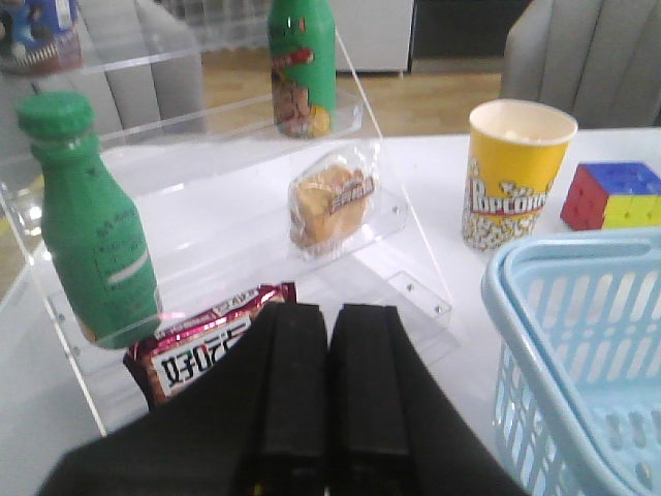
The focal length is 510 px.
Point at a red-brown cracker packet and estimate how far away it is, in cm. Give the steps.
Location: (163, 362)
Edges: (135, 381), (294, 289)
Apparent size = sqrt((294 - 135)^2 + (381 - 289)^2) = 184 px
Real size: about 14.2 cm
Distance from the camera = focal length * real size / apparent size = 510 * 14.2 / 184 = 39.4 cm
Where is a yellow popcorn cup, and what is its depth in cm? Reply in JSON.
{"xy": [512, 195], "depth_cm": 59.9}
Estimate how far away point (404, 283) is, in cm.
63.0
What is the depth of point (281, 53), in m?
0.475
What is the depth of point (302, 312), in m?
0.110
